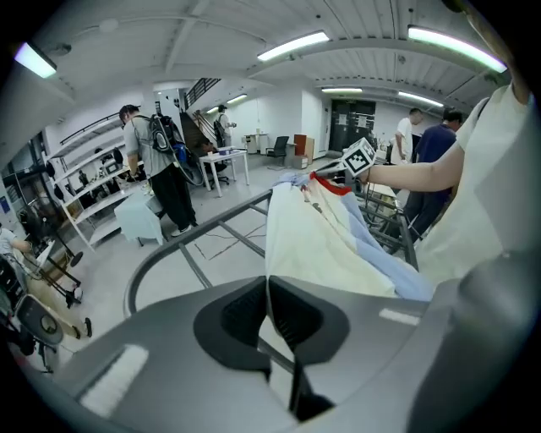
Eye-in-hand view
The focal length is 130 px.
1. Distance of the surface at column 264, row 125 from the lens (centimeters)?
430.7 cm
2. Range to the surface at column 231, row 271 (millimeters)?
1157 mm
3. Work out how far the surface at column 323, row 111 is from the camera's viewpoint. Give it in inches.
155.1 in
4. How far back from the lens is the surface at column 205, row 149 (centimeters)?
219.1 cm
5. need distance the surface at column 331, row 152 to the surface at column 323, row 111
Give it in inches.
77.8 in
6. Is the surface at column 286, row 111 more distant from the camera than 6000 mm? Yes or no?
No
